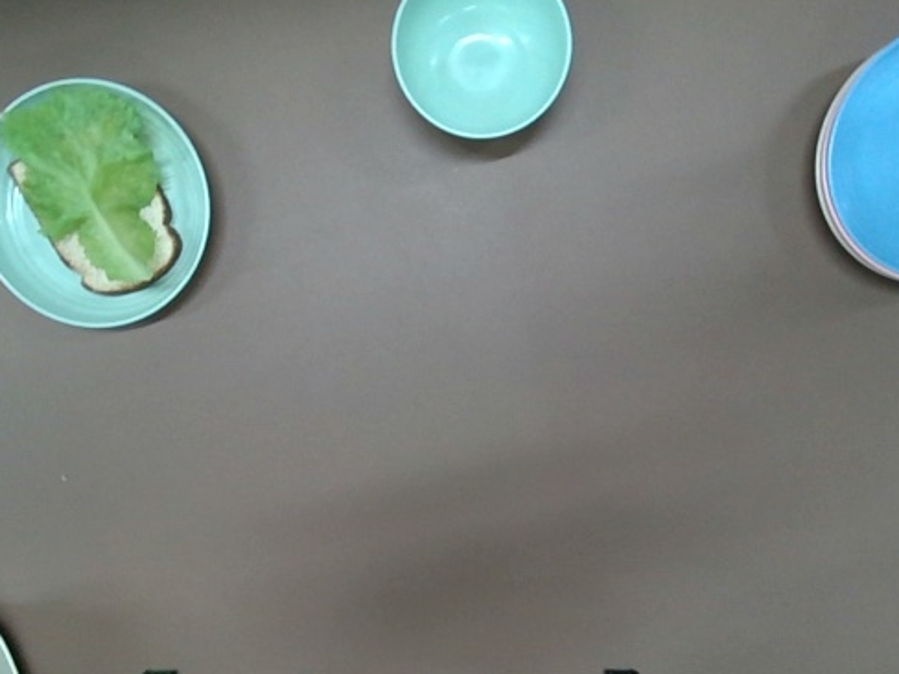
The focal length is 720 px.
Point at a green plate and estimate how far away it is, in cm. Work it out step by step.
Location: (185, 242)
Endpoints: (90, 80), (90, 326)
Size in the image = 326 − 80 = 246 px
Actual size ≈ 19.9 cm
Depth = focal length × actual size / size in the image = 720 × 19.9 / 246 = 58.2 cm
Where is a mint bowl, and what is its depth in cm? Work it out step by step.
Location: (481, 46)
Endpoints: (391, 53), (572, 53)
Size in the image = 572 − 391 = 181 px
Actual size ≈ 13.5 cm
Depth = focal length × actual size / size in the image = 720 × 13.5 / 181 = 53.7 cm
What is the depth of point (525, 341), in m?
0.614
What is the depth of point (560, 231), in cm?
60.0
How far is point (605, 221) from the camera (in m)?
0.598
